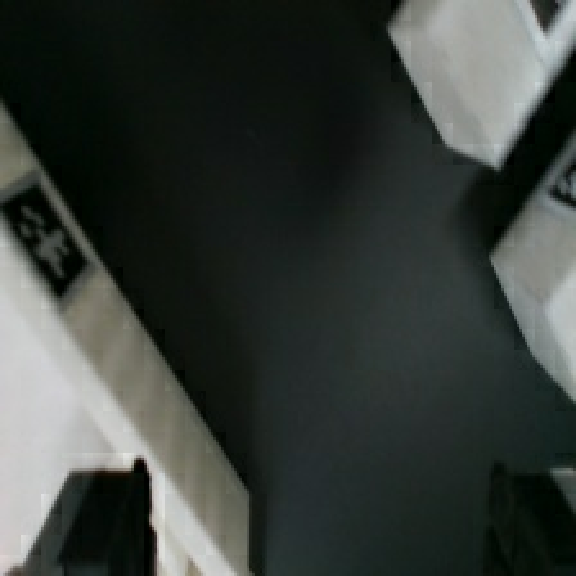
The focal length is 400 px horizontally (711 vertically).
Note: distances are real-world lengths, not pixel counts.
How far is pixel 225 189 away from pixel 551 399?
0.434 feet

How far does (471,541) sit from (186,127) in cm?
14.3

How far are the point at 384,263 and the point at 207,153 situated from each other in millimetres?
64

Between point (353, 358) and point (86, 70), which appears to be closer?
point (86, 70)

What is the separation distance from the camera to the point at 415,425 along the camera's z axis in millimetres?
155

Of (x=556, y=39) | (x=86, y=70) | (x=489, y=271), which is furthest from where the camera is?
(x=489, y=271)

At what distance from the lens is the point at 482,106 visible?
104 millimetres

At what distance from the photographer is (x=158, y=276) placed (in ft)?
0.45

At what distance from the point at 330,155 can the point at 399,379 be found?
0.05 m

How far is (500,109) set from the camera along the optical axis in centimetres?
10.4

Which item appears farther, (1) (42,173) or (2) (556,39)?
(1) (42,173)

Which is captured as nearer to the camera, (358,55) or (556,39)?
(556,39)

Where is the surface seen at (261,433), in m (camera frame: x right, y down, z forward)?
(-0.011, 0.031, 0.149)

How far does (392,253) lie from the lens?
0.14m

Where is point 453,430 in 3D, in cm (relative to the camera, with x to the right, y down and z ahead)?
(6.2, 3.2, 15.7)

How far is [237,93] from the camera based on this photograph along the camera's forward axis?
0.423ft

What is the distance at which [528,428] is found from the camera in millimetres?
159

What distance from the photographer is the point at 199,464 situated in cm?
13.3

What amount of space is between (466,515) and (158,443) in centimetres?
12.1

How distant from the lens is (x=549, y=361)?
0.14 metres

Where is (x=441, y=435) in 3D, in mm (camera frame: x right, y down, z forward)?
(57, 33, 157)

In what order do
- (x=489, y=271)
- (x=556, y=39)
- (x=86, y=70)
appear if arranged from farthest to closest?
(x=489, y=271)
(x=86, y=70)
(x=556, y=39)
